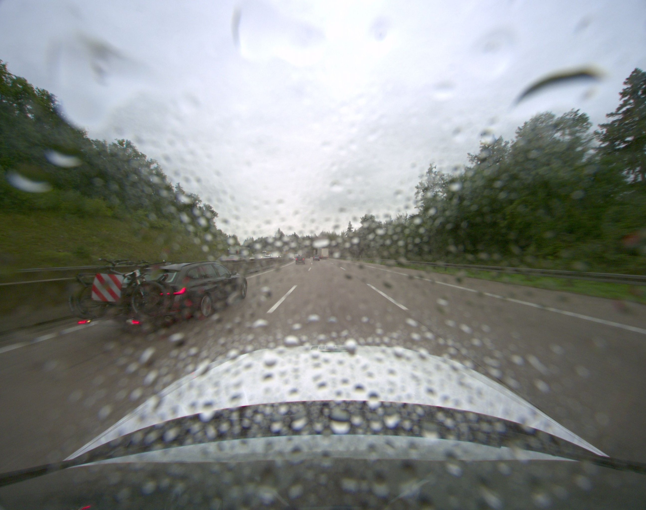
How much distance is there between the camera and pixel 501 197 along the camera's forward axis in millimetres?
18557

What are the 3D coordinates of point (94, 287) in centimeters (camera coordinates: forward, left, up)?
(337, 325, -47)

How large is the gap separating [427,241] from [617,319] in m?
31.3

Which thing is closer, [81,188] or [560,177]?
[81,188]

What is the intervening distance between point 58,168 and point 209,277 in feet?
12.2

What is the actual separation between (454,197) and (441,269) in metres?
8.33

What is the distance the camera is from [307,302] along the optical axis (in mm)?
7807

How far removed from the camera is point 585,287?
29.6 feet

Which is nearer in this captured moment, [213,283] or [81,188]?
[81,188]

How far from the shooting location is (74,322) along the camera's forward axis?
320 cm

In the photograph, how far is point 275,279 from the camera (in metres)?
15.7

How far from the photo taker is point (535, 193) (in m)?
18.2

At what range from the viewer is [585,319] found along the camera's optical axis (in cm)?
534

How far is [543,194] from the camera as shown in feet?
52.2

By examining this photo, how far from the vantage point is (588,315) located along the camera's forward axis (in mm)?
5788

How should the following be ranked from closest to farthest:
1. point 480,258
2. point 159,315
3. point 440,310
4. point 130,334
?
point 130,334, point 159,315, point 440,310, point 480,258

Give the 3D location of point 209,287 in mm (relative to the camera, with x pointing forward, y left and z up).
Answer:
(6279, 3058, -884)

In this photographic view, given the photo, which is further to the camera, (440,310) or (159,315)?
(440,310)

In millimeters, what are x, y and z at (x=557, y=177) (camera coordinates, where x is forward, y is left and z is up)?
(14283, -13601, 4409)

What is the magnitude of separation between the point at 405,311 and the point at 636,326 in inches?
174

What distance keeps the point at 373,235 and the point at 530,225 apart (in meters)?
56.0

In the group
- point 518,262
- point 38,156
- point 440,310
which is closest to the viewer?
point 38,156

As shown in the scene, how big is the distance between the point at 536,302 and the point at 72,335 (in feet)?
34.3
